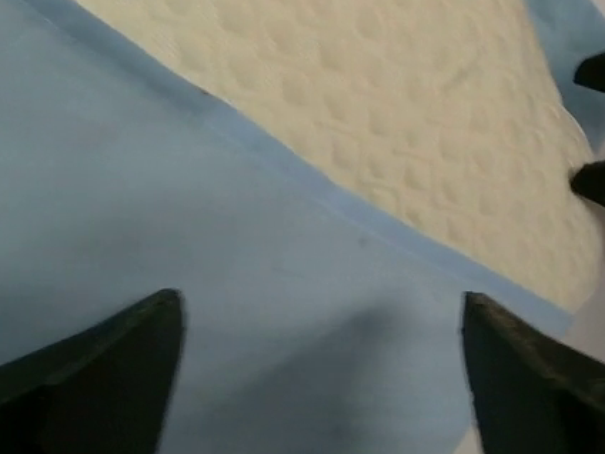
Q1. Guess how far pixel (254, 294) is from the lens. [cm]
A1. Roughly 17.3 cm.

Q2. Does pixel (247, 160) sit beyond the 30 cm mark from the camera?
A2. No.

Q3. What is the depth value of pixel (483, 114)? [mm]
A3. Roughly 201 mm.

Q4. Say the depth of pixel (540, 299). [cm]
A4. Roughly 22.6 cm.

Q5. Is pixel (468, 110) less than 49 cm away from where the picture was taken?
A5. Yes.

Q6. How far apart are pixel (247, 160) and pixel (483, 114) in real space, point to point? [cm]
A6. Roughly 9.1 cm.

